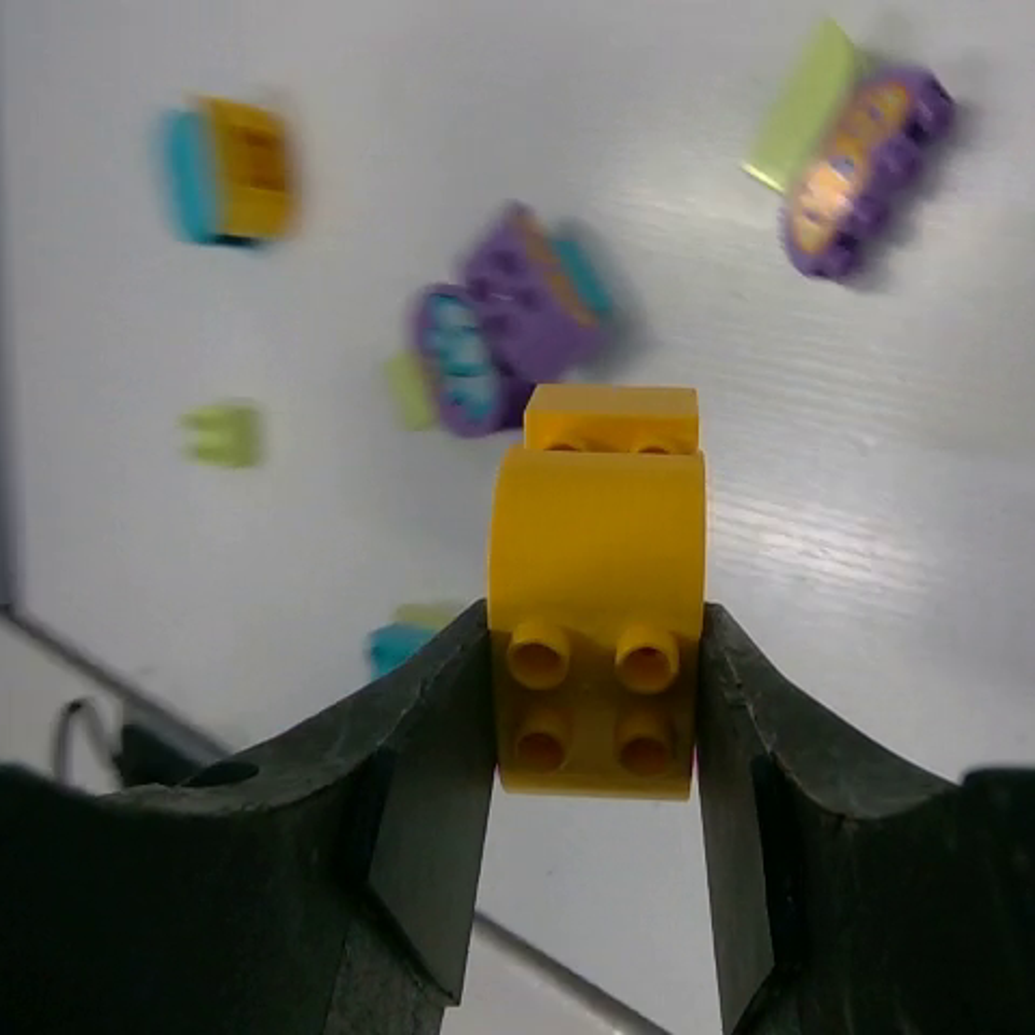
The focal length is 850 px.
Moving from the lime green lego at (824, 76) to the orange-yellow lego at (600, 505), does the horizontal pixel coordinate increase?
No.
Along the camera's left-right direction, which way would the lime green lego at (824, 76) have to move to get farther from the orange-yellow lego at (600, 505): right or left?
Right.
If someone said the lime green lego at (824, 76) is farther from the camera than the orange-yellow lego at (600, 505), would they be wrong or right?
Right.
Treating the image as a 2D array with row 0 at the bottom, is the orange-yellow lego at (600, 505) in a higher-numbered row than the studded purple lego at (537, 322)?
No.
